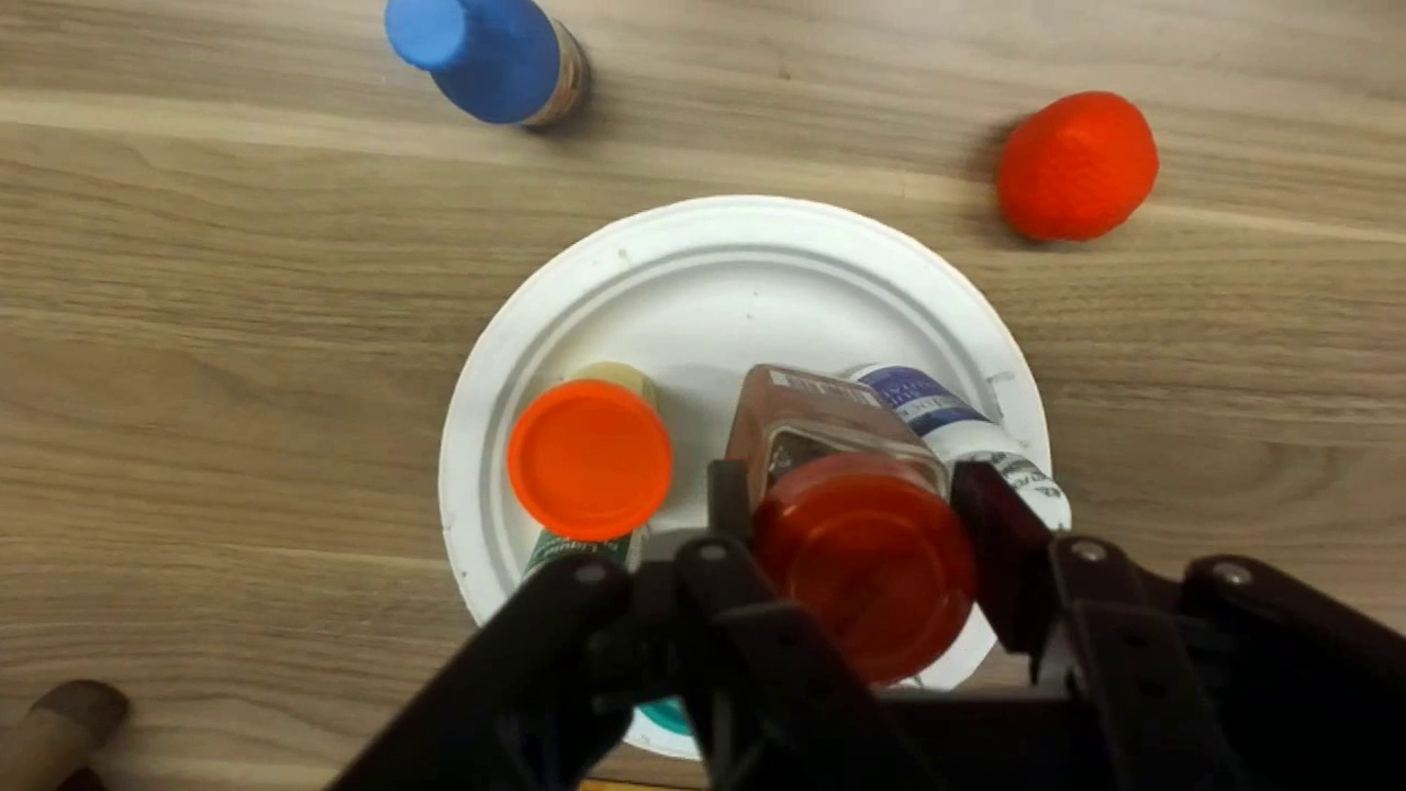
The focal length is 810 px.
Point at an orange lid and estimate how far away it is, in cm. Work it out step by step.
Pixel: (588, 446)
Endpoints: (508, 460), (671, 460)
Size in the image = 671 - 508 = 163 px
Physical size ≈ 5.0 cm
Distance from the camera = focal length × physical size / size in the image = 810 × 5.0 / 163 = 24.8 cm
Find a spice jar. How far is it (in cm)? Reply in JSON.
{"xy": [861, 550], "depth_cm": 14.4}
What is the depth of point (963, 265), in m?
0.284
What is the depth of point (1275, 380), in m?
0.296
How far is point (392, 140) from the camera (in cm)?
27.2
